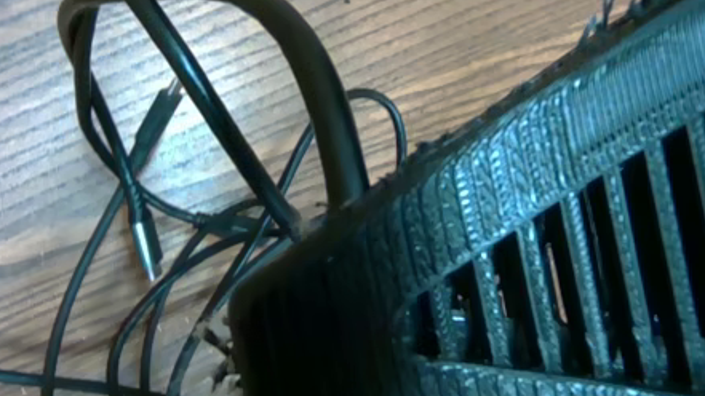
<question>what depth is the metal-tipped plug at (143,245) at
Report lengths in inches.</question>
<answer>9.8</answer>
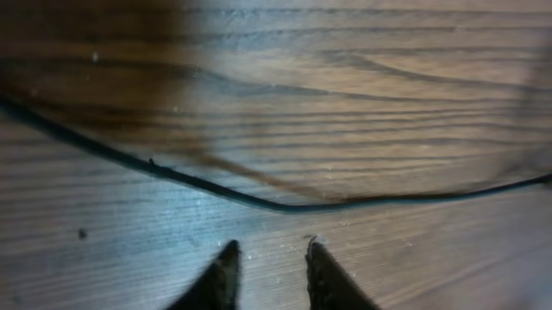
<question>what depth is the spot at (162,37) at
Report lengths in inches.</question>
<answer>3.2</answer>
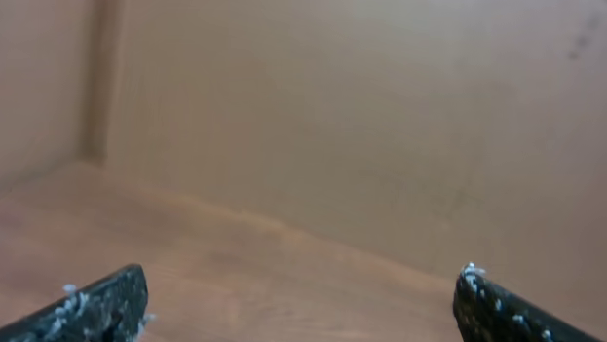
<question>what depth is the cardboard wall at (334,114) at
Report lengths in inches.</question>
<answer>26.0</answer>
